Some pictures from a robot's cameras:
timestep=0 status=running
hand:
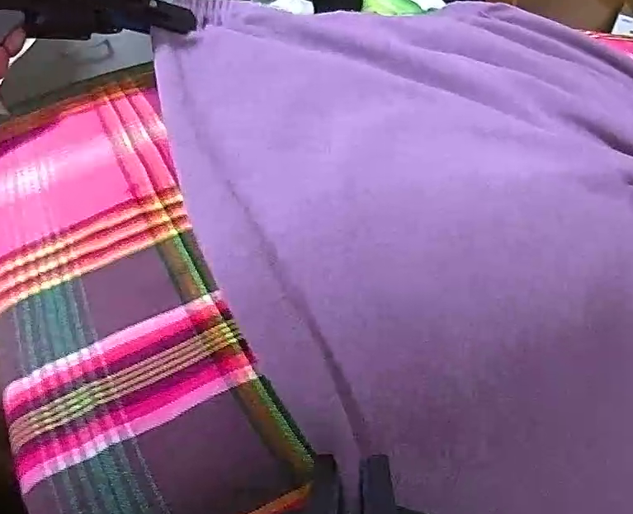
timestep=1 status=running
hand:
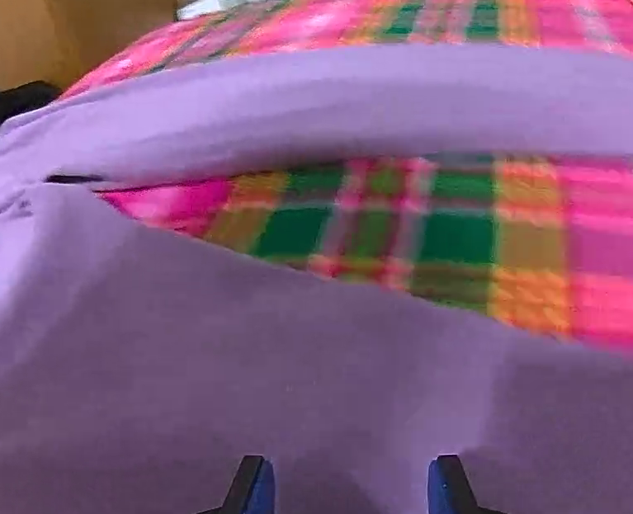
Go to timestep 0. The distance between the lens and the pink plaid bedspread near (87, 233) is 20.0 cm.
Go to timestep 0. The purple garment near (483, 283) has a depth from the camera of 16.9 cm.
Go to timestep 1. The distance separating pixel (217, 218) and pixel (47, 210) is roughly 11.8 cm.
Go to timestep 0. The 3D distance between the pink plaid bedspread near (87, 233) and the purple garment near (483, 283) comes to 15.8 cm.
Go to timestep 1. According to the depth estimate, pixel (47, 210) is 28.4 cm from the camera.
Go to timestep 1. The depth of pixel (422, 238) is 21.6 cm.
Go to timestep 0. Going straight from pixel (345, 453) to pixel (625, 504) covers 8.2 cm.
